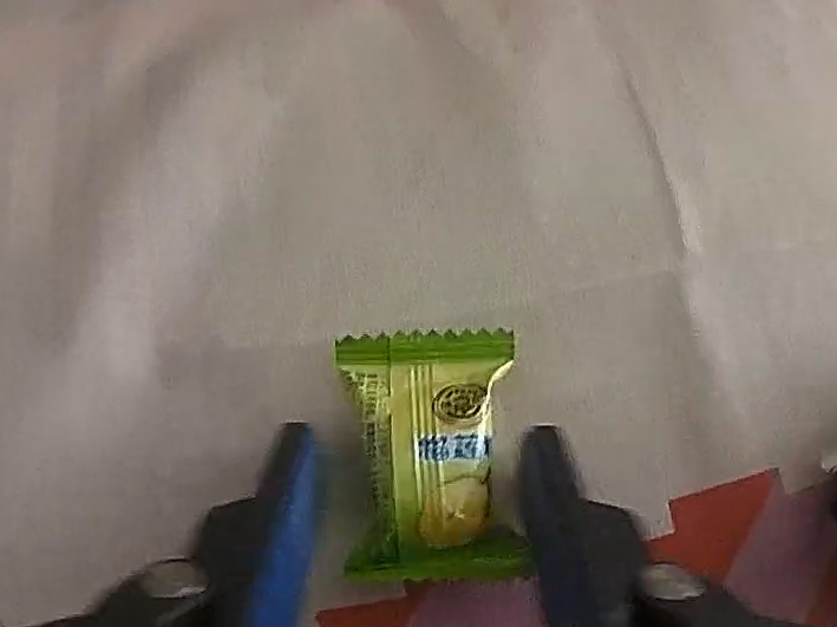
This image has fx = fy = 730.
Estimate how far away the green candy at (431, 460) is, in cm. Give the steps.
Real span ≈ 4.1 cm
Opposite edges: (426, 333), (437, 578)
Span in pixels = √((437 − 426)² + (578 − 333)²) = 245 px
Depth = focal length × real span / span in pixels = 730 × 4.1 / 245 = 12.2 cm
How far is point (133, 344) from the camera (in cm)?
13.0
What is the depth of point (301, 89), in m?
0.152
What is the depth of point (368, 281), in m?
0.137
